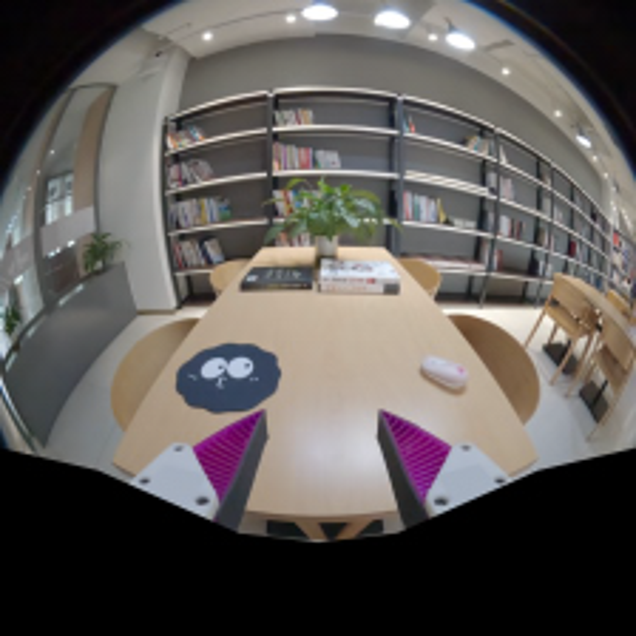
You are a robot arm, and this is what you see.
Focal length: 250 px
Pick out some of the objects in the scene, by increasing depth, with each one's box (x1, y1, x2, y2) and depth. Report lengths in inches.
black mouse pad: [176, 344, 281, 415]; 17.4 in
wooden chair: [449, 315, 539, 423]; 21.9 in
wooden chair: [111, 318, 199, 429]; 22.5 in
green potted plant: [264, 179, 400, 258]; 33.3 in
black book: [241, 267, 312, 290]; 33.8 in
wooden chair: [210, 258, 250, 295]; 44.4 in
wooden chair: [398, 258, 443, 298]; 44.9 in

